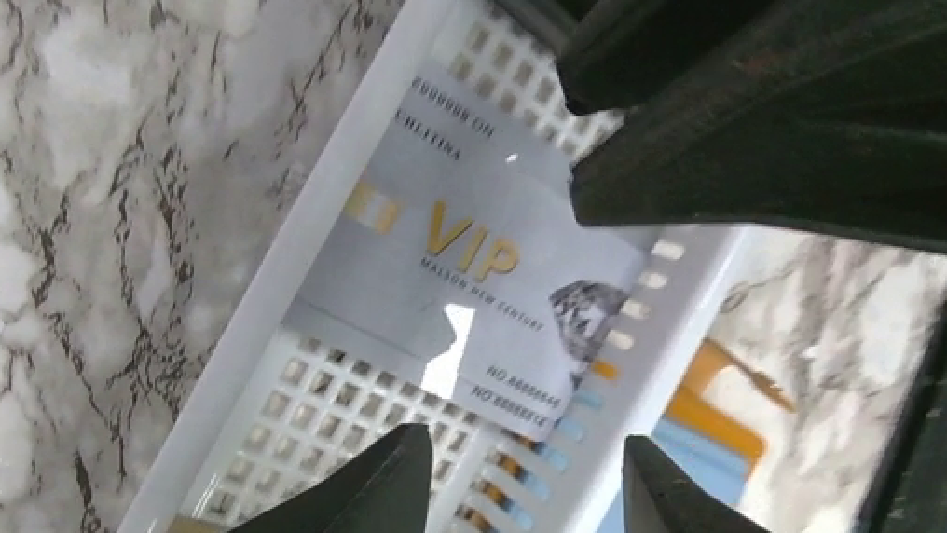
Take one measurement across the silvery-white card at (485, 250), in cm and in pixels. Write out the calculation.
Physical size ~ 7.3 cm
Edge pixels: (416, 382), (543, 142)
Size in pixels = sqrt((543 - 416)**2 + (382 - 142)**2) = 272 px
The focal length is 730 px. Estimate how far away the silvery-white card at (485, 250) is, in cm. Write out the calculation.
Depth = focal length * physical size / size in pixels = 730 * 7.3 / 272 = 19.6 cm
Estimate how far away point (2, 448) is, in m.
0.16
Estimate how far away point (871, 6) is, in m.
0.07
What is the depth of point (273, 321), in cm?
14.3
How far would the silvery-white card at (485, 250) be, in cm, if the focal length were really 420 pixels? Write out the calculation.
Depth = focal length * physical size / size in pixels = 420 * 7.3 / 272 = 11.3 cm
